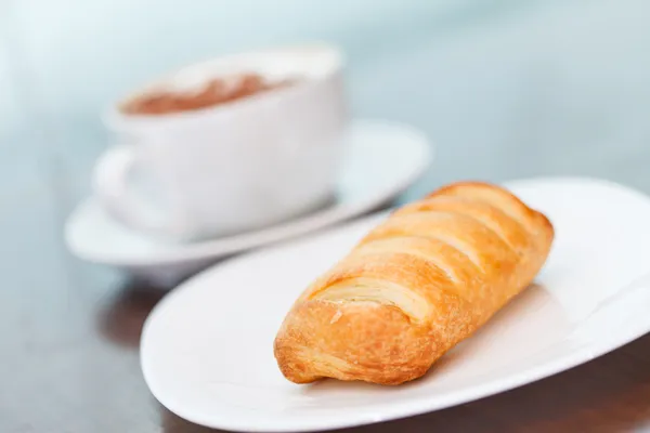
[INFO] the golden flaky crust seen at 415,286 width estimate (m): 0.044
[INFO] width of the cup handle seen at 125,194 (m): 0.023
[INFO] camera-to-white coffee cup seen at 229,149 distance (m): 0.604
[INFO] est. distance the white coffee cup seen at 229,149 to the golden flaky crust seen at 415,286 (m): 0.168
